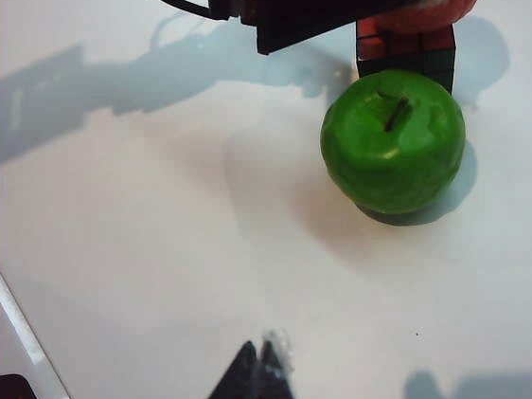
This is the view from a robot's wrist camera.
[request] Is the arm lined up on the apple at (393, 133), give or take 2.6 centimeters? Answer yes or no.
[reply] No
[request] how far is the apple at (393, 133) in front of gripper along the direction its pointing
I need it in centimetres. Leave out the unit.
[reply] 14.0
